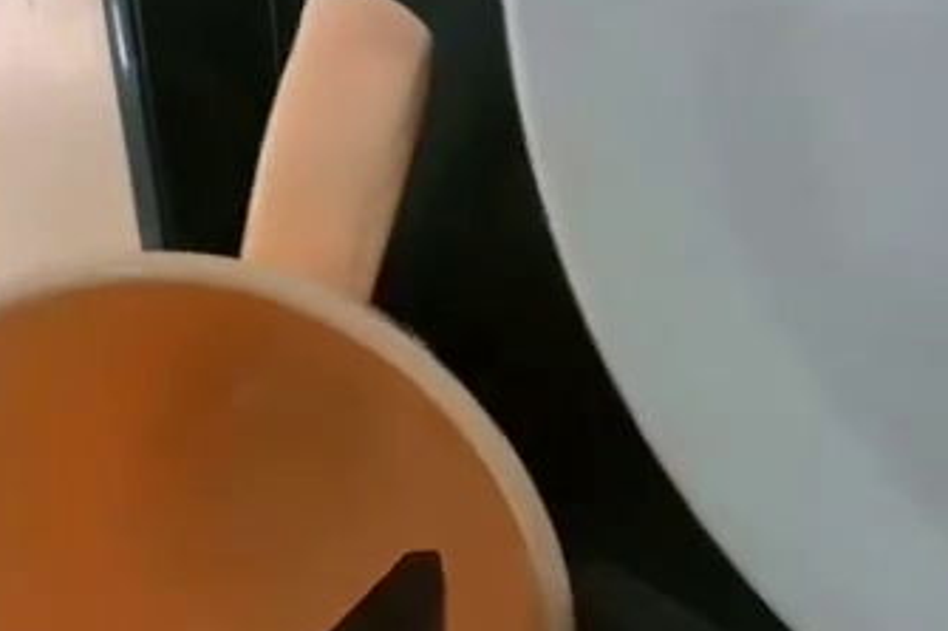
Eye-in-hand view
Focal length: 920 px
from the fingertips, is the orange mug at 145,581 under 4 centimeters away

No.

